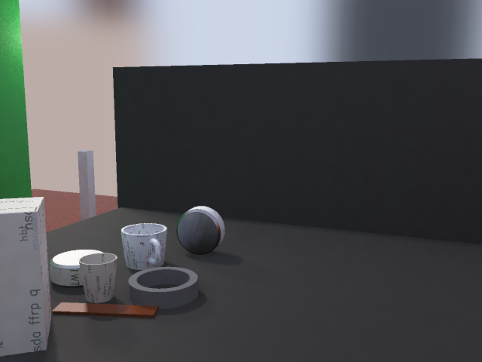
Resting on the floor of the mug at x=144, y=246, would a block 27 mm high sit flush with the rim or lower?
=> Yes.
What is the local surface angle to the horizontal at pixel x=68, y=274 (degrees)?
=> About 90°.
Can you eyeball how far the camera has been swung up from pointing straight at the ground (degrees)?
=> About 81°.
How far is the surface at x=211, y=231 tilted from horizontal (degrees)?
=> About 90°.
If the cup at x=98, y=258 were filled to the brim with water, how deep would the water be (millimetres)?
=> About 50 mm.
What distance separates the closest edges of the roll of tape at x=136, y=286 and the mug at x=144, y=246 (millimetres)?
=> About 25 mm.
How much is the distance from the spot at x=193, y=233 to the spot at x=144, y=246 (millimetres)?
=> About 110 mm.
